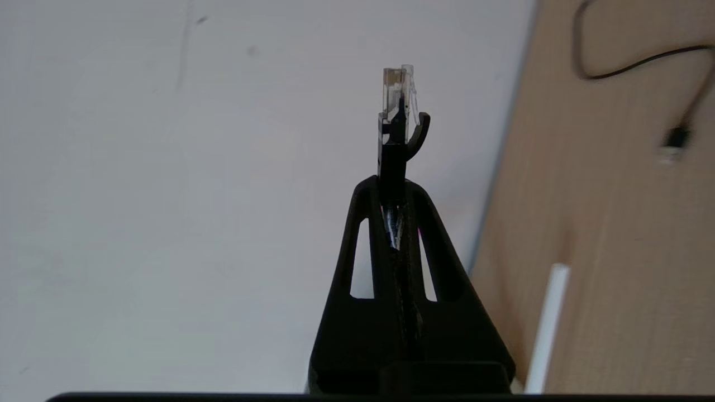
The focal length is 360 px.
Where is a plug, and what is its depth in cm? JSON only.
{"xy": [676, 140], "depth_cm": 32.5}
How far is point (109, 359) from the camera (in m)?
0.307
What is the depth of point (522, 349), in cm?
41.1
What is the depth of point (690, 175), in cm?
31.0
